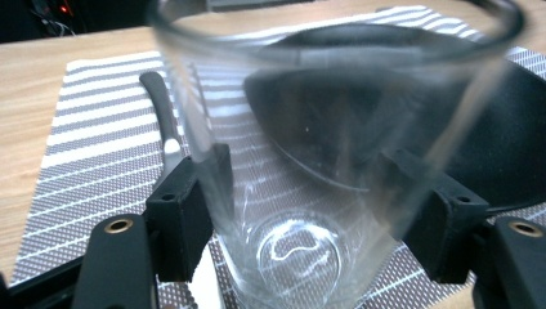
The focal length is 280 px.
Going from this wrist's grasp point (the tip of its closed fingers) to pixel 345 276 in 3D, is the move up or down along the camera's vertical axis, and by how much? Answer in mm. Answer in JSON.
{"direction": "down", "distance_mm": 34}

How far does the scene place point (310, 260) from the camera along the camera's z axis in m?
0.096

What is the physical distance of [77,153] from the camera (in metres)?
0.179

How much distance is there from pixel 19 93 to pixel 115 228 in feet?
0.814

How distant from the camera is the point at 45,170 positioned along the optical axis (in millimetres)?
169

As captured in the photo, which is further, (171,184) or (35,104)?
(35,104)

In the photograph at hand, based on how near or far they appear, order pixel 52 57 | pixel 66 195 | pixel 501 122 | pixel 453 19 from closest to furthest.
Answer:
pixel 66 195
pixel 501 122
pixel 52 57
pixel 453 19

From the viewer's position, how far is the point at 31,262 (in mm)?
128

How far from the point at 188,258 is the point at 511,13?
50.6 cm

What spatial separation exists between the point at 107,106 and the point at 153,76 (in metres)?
0.047

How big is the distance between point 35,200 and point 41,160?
35 mm

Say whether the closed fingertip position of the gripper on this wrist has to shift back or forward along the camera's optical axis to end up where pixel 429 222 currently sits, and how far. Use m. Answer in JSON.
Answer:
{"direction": "back", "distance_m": 0.037}

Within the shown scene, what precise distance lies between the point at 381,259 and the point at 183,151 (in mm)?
130

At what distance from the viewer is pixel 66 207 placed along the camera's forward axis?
0.489 feet

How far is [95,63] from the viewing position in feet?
0.882

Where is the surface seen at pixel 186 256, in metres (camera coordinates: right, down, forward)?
(-0.023, 0.027, 0.073)

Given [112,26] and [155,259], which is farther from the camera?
[112,26]

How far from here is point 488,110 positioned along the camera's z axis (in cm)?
19.1

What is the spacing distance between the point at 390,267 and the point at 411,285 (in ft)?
0.059

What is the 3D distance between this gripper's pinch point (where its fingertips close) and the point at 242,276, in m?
0.044

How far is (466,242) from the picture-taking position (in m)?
0.067

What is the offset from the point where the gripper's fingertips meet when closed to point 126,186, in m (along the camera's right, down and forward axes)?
(-0.095, 0.011, 0.048)

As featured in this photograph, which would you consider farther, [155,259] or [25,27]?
[25,27]

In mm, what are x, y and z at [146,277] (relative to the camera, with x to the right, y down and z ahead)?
(-24, 23, 53)

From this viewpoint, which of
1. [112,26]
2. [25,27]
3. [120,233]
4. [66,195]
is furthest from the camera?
[112,26]

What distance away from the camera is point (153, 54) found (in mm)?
283

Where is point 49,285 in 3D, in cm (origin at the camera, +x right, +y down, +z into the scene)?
(-4.9, 2.9, 6.1)
